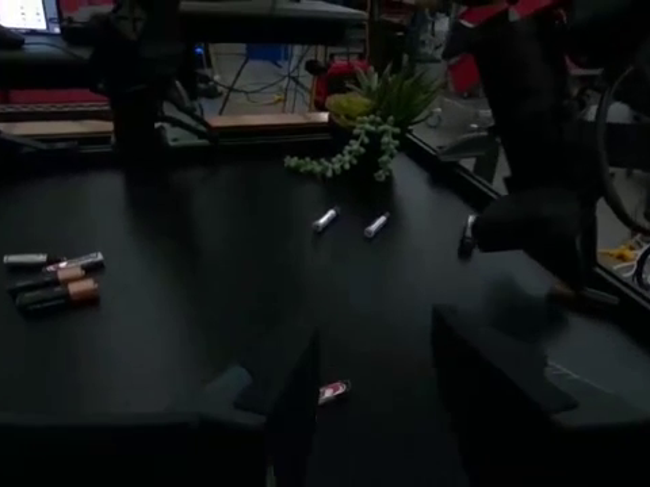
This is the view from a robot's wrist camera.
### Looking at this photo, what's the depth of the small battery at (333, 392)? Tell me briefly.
About 260 mm.

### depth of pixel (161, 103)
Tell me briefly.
Roughly 540 mm.

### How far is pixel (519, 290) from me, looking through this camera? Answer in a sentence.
Pixel (519, 290) sits about 370 mm away.

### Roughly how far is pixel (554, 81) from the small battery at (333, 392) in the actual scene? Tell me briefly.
Roughly 255 mm in a straight line.

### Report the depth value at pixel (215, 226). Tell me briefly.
About 423 mm.

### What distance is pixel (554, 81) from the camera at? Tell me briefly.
Roughly 300 mm.

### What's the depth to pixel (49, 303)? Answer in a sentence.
I'd say 308 mm.

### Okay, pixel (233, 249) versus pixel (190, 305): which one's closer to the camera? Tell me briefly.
Should be pixel (190, 305).

